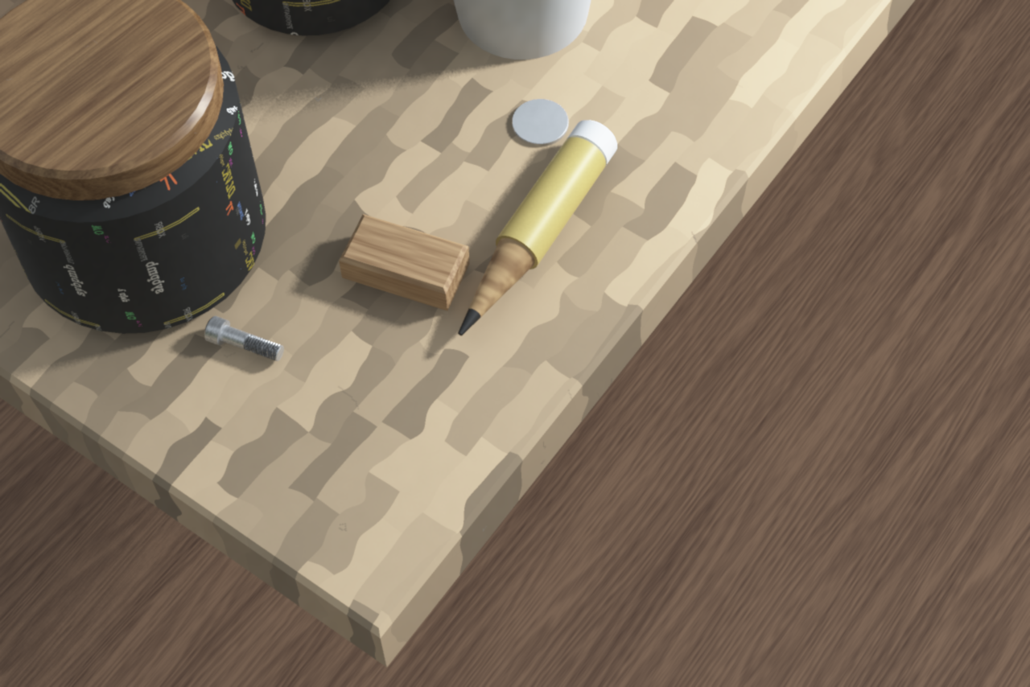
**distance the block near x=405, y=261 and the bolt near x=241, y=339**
6.3 cm

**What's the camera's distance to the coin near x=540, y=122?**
68.1 cm

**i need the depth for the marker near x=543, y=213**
64.2 cm

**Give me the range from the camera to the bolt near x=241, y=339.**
62.9 cm

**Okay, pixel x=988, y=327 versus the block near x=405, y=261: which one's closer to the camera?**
the block near x=405, y=261

